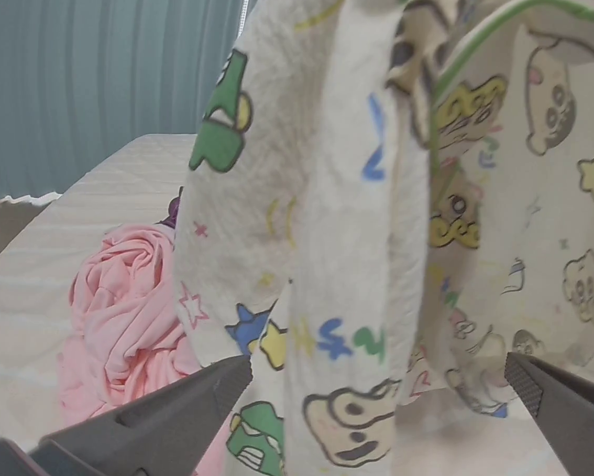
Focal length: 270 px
**For this image, is the spot at (211, 3) less than 300 centimeters away from the camera? Reply YES or NO.**
YES

**Is the spot at (206, 62) or is the spot at (473, 438) the farther one from the camera?**
The spot at (206, 62)

**Could you check if the spot at (454, 454) is closer to the camera than 40 centimeters? Reply YES or NO.**
YES

**How big is the depth gap between the spot at (154, 105) and the spot at (493, 424)?**
About 112.9 centimeters

**How far apart are the spot at (454, 454) and the spot at (473, 438) in real space, point to point?**
About 2.6 centimeters

**i need the depth for the spot at (193, 110)**
About 134.7 centimeters

